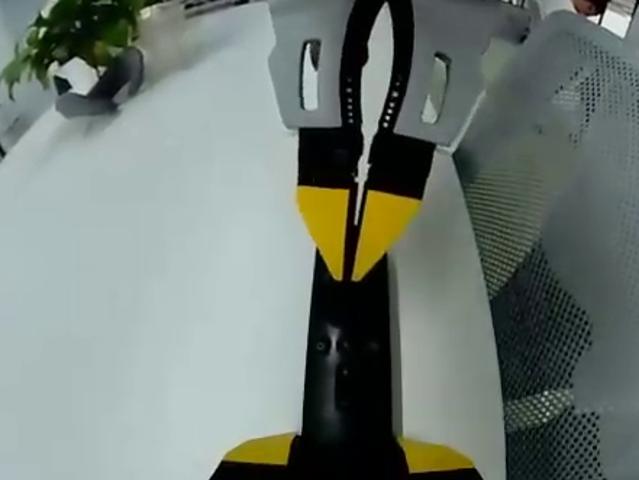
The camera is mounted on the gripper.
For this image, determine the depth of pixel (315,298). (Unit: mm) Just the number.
146

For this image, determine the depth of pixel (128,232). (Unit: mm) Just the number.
207

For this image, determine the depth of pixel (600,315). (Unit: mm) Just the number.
107

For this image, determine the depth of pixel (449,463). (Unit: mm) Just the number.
68

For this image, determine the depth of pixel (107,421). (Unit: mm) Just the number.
123

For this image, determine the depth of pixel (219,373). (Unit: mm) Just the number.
139

